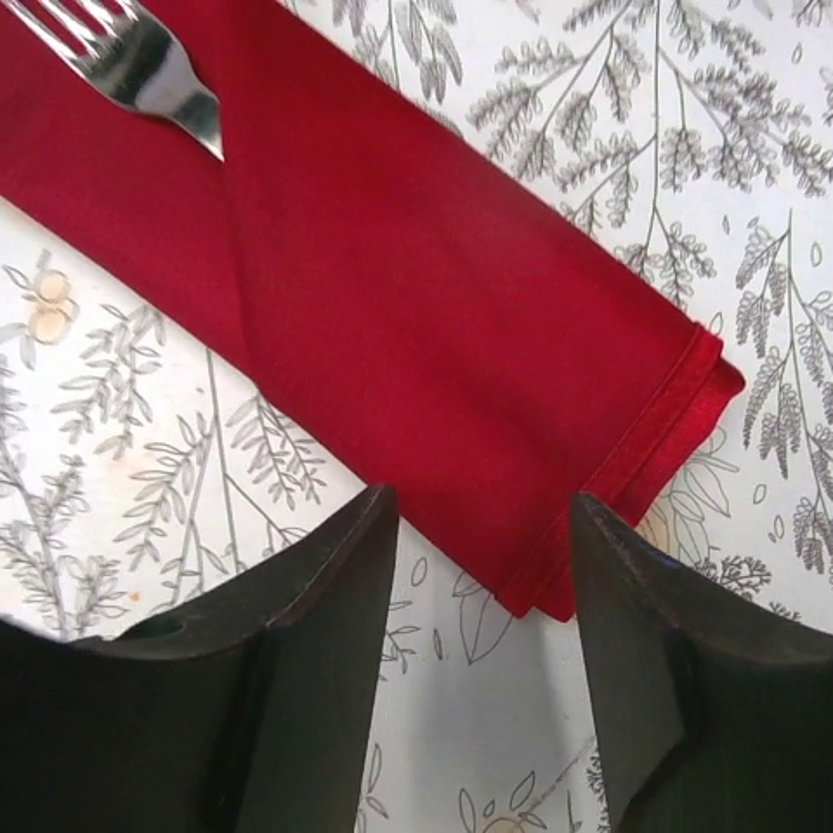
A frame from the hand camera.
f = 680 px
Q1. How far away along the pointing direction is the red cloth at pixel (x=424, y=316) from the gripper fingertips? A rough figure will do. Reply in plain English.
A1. The red cloth at pixel (x=424, y=316) lies ahead of the gripper tips, along the gripper axis, by 4 centimetres.

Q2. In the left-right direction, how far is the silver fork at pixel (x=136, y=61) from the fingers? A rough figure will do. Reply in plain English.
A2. Lining my fingers up with the silver fork at pixel (x=136, y=61) takes a sideways move of 9 centimetres to the left.

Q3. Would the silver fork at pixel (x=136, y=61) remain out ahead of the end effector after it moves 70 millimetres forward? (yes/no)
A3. yes

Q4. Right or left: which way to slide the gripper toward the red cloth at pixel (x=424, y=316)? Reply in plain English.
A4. Aligning the TCP with the red cloth at pixel (x=424, y=316) requires a shift to the left.

